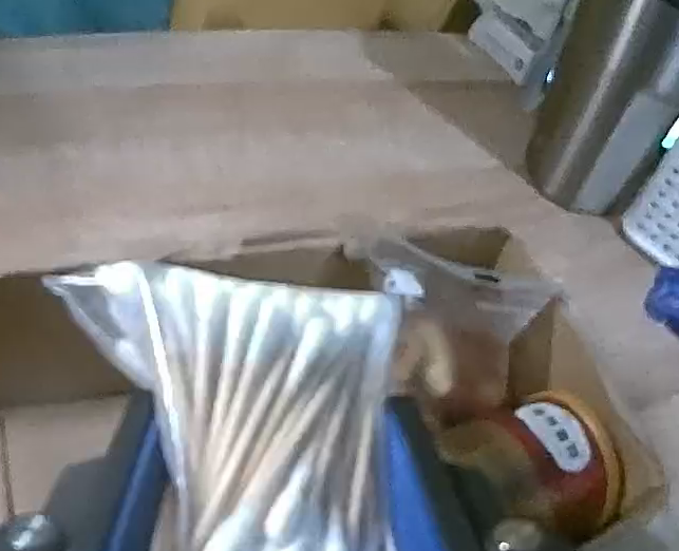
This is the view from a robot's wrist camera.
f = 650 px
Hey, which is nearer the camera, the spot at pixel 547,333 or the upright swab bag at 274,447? Should be the upright swab bag at 274,447.
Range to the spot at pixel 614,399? Looks like 21 centimetres.
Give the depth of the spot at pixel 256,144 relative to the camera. I'd say 34 centimetres.
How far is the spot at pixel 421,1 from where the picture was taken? About 50 centimetres from the camera.
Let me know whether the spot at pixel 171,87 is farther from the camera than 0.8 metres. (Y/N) N
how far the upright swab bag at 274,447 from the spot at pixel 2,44 Approximately 36 centimetres.
